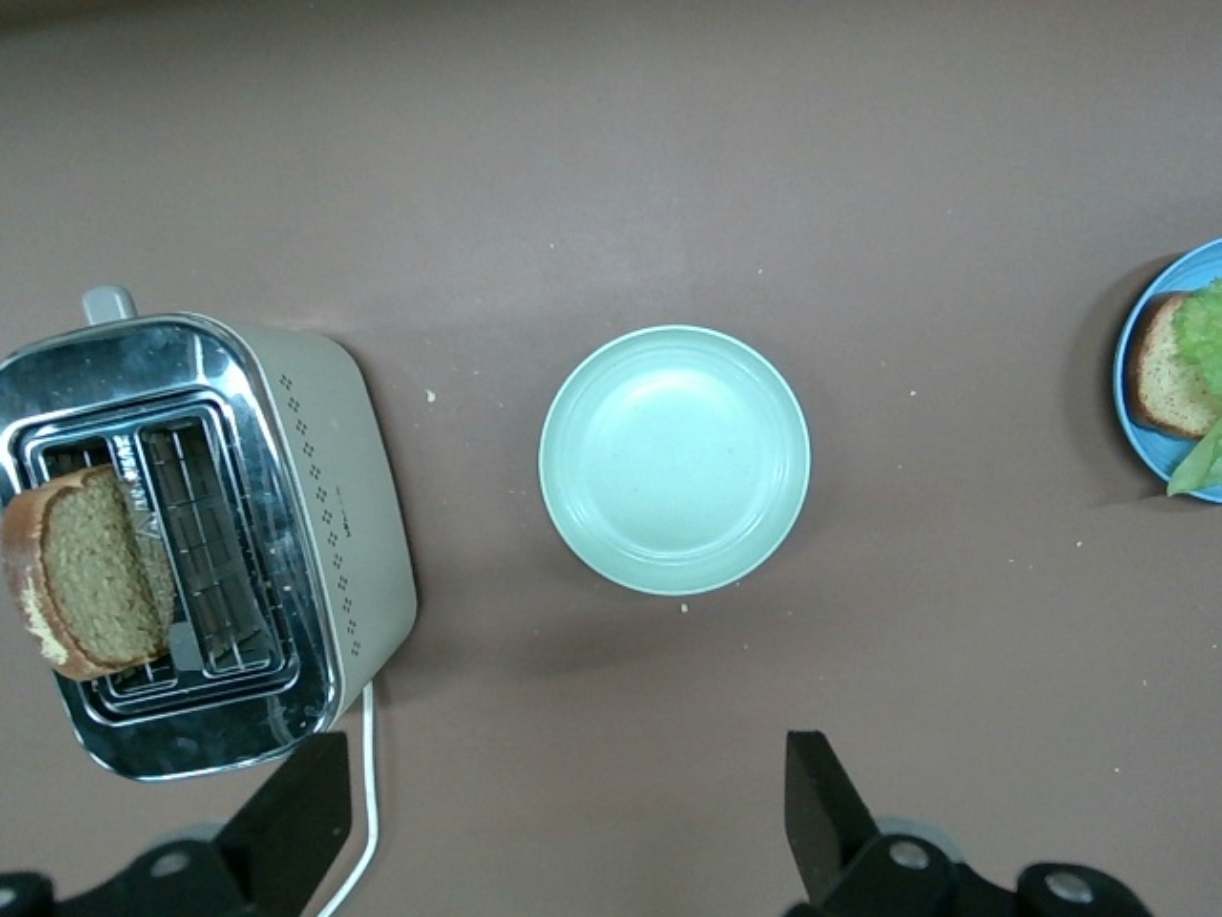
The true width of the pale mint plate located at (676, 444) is 0.20m.
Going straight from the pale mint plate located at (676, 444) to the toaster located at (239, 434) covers 0.30m.
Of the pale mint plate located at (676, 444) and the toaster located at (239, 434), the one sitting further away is the pale mint plate.
